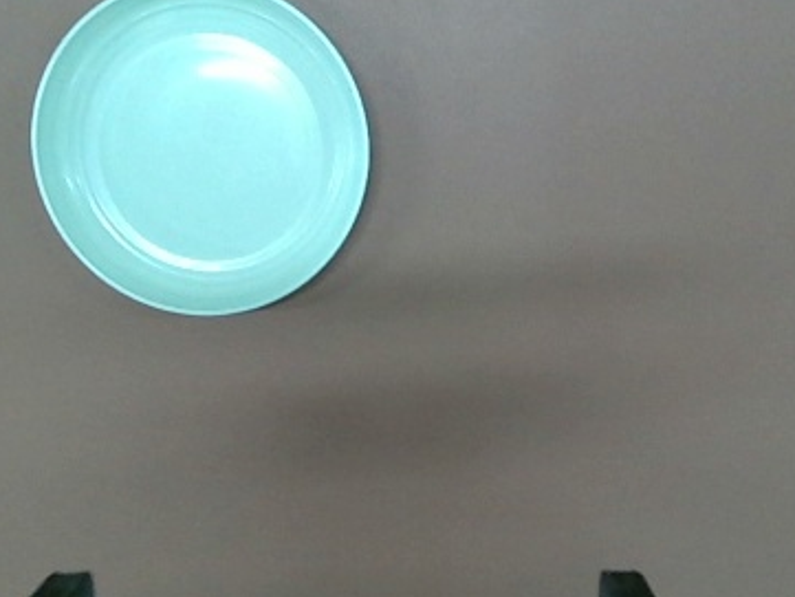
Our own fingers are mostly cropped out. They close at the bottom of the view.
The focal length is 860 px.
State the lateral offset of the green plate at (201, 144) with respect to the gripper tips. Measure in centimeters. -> left: 11 cm
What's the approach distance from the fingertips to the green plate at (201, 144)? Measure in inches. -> 14 in
